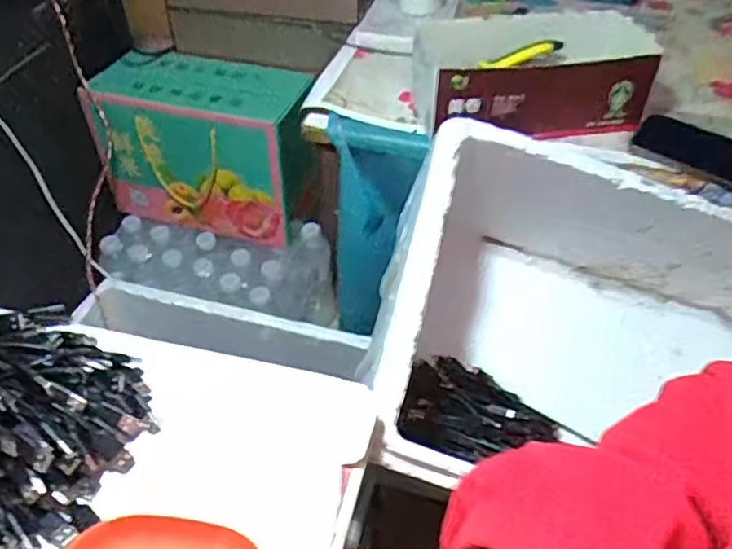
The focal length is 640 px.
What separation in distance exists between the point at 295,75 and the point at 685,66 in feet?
1.762

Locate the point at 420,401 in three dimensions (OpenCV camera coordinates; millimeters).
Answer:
(58, 136, 684)

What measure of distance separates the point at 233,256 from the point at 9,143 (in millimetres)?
376

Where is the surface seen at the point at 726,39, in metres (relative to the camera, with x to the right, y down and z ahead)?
(0.518, -0.338, 0.917)

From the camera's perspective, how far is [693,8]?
99.6 cm

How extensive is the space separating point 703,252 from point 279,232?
60.5 cm

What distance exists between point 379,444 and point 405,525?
0.325m

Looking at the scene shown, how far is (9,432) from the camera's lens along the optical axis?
432mm

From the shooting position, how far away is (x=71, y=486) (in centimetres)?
44.2

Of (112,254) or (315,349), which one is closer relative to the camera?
(315,349)

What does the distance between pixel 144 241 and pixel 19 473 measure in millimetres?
663

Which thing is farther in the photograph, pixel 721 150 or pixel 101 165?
pixel 101 165

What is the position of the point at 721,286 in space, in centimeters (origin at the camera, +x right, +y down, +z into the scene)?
(41.7, 1.4, 74.8)

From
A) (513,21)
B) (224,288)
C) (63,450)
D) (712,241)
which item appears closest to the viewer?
(63,450)

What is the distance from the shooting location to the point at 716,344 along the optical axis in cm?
79.3

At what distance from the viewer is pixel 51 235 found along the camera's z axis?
89.2 cm

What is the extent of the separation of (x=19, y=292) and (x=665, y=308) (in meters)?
0.844

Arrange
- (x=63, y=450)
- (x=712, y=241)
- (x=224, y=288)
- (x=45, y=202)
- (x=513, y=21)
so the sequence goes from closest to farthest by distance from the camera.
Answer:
1. (x=63, y=450)
2. (x=712, y=241)
3. (x=513, y=21)
4. (x=45, y=202)
5. (x=224, y=288)

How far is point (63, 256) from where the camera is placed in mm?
909

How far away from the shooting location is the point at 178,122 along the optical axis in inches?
36.51

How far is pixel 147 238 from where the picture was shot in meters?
1.092

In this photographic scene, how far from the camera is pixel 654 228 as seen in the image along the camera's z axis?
0.671 metres

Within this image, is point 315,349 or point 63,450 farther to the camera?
point 315,349
